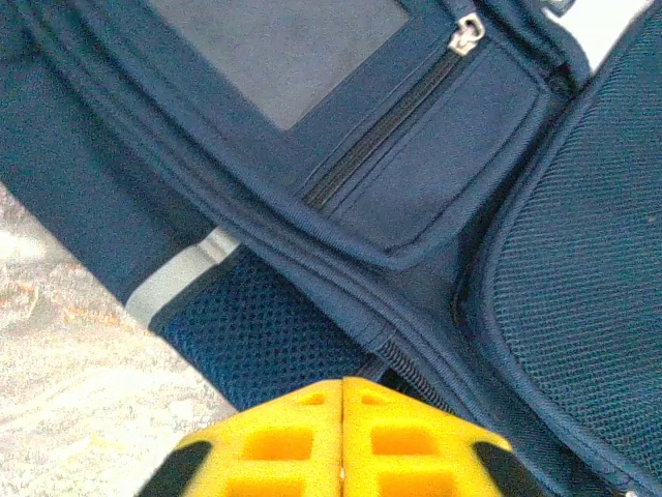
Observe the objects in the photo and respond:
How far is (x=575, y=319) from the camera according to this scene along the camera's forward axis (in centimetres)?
14.0

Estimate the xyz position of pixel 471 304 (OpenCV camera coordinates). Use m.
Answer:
(0.047, 0.020, 0.142)

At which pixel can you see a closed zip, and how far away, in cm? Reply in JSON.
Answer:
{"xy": [389, 130], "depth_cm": 15.0}

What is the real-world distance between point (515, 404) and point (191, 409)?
13.0cm

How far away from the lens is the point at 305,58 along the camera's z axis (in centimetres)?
15.1

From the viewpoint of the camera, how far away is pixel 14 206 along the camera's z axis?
0.175m

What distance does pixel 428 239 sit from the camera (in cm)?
14.3

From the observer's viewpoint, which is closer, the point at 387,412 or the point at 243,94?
the point at 387,412

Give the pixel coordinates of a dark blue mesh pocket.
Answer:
(269, 331)

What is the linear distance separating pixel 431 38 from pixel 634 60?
0.102 meters

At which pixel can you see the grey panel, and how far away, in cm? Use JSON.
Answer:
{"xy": [279, 52], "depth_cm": 14.9}

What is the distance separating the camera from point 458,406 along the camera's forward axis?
0.136 meters

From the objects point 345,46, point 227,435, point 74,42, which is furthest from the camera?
point 345,46

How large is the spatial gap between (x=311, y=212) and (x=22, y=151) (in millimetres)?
96

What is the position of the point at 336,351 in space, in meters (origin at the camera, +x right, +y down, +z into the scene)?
(0.000, 0.037, 0.147)

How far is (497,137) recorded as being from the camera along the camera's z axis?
0.514ft

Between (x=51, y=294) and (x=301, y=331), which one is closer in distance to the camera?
(x=301, y=331)

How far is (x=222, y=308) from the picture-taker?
0.139 m

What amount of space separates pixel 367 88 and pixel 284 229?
0.063 meters

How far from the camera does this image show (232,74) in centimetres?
14.3
